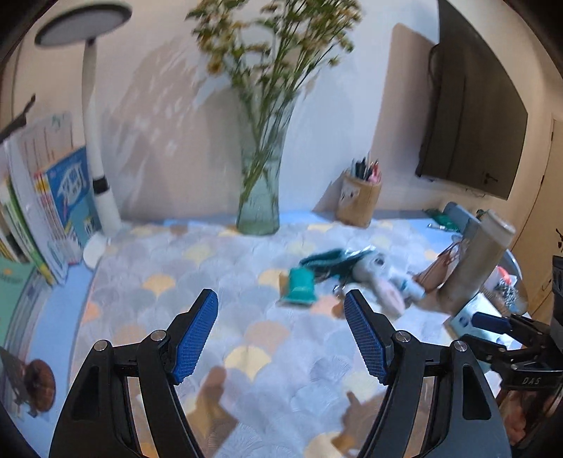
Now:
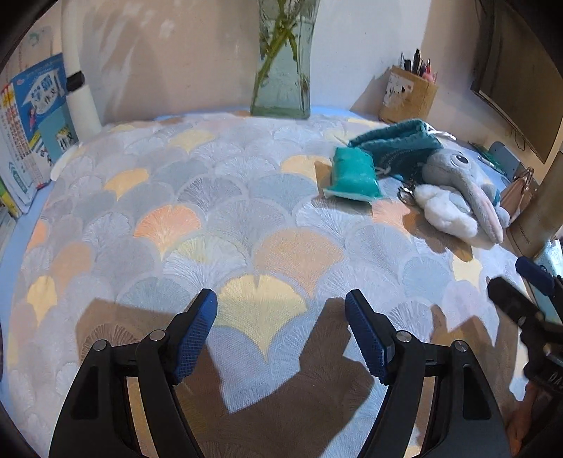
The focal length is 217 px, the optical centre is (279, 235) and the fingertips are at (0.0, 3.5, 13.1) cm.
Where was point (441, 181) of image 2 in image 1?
[362, 279]
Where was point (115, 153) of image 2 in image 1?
[143, 257]
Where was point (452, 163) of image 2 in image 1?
[369, 268]
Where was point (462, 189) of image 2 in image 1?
[374, 285]
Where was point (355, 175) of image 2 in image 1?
[300, 287]
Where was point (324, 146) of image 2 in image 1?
[286, 259]
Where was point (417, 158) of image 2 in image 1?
[348, 264]
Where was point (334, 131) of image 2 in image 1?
[295, 243]
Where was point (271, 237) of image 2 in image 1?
[253, 326]
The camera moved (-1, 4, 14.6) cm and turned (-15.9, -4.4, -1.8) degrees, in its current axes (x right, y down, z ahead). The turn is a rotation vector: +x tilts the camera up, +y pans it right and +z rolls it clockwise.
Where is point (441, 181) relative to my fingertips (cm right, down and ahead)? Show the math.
Match in image 1: (362, 279)
Lens distortion: too large to triangulate
Estimated depth ≈ 16.9 cm
Right of the camera ≈ 16.3 cm
Down from the camera ≈ -5.4 cm
From the fingertips = (right, down, depth) - fingertips = (16.3, -5.4, 16.9) - (0.0, 3.5, 13.1) = (16.3, -8.9, 3.8) cm
If I closed now, would that point be between the fingertips? no
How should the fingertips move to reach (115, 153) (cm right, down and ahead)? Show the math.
Match in image 1: (143, 257)
Lens distortion: too large to triangulate
Estimated depth ≈ 20.4 cm
Right of the camera ≈ -20.9 cm
Down from the camera ≈ -10.5 cm
From the fingertips = (right, down, depth) - fingertips = (-20.9, -10.5, 20.4) - (0.0, 3.5, 13.1) = (-20.9, -14.0, 7.3) cm
If I closed now, would that point be between the fingertips? no
